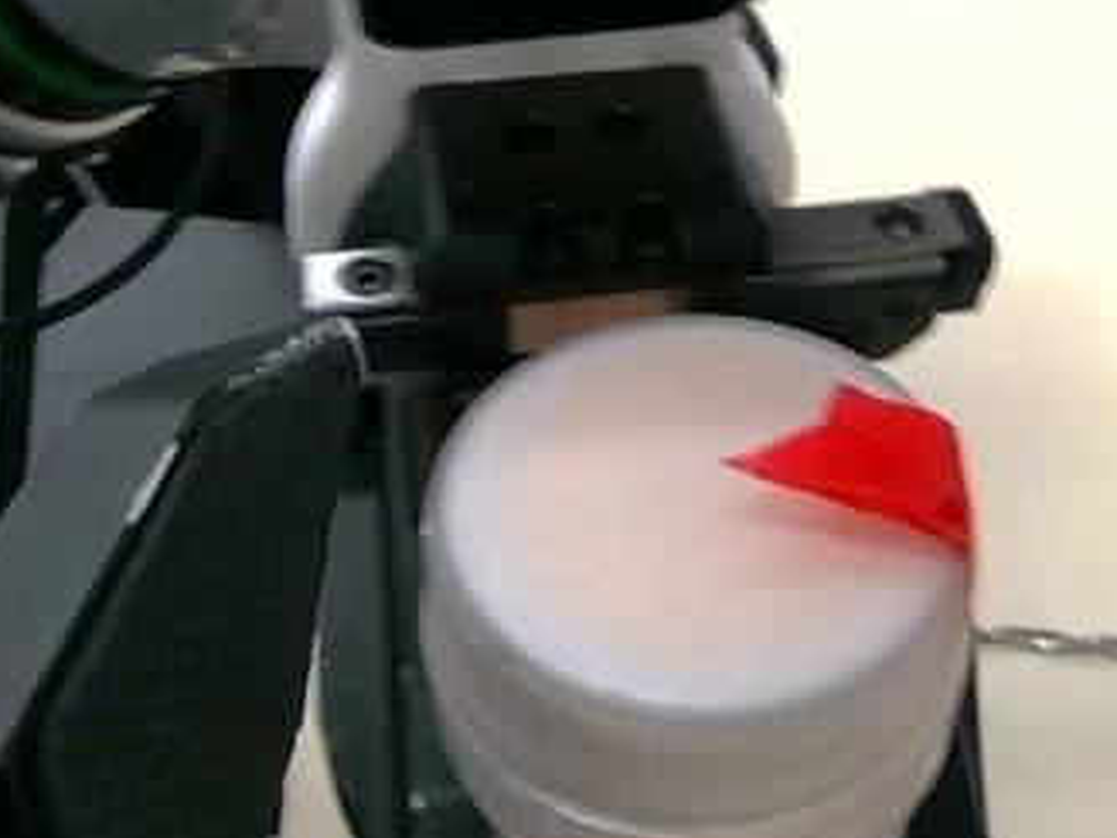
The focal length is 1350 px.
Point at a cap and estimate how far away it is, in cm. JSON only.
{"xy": [696, 669], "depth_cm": 8.0}
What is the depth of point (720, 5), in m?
0.137
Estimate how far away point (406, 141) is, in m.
0.145
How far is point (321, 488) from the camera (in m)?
0.089
